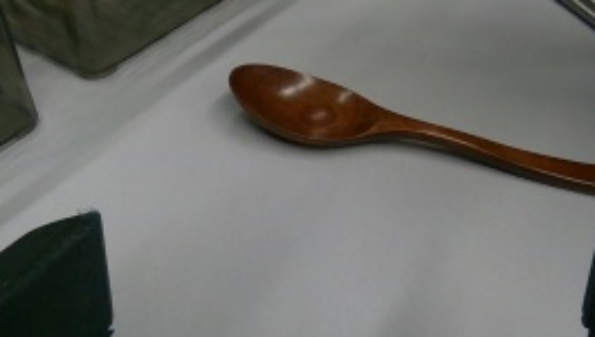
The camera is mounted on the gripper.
Please tell me the depth of the brown wooden spoon near (389, 129) as seen from the camera.
Looks like 21.1 cm.
I'm checking: the surface at (279, 1) further than 10 cm from the camera?
Yes.
Please tell me the depth of the surface at (214, 290) as seen from the camera.
It's about 16.2 cm away.
From the camera's point of view, is the surface at (95, 237) more than 16 cm away?
No.
I need the actual distance from the brown wooden spoon near (389, 129) to the surface at (102, 317), not the on-screen one.
Roughly 15.6 cm in a straight line.
Which is the closer of the two, the surface at (355, 272) or the surface at (102, 317)?
It looks like the surface at (102, 317) is nearer.
Of the surface at (391, 61) and the surface at (499, 10), which lies nearer to the camera?
the surface at (391, 61)
